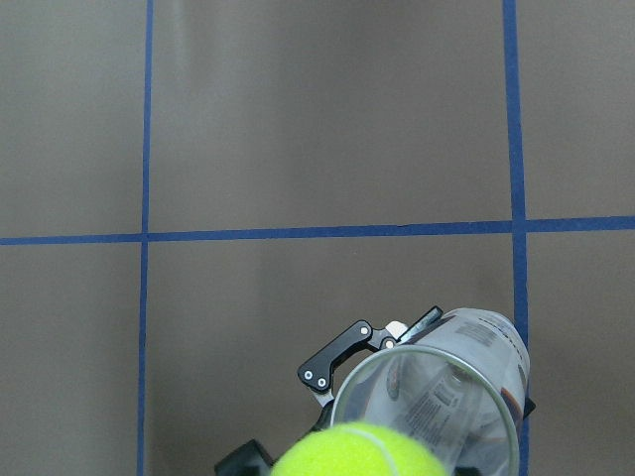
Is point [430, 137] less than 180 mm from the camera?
No
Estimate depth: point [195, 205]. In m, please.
Approximately 0.499 m
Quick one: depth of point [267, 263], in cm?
Approximately 45.8 cm
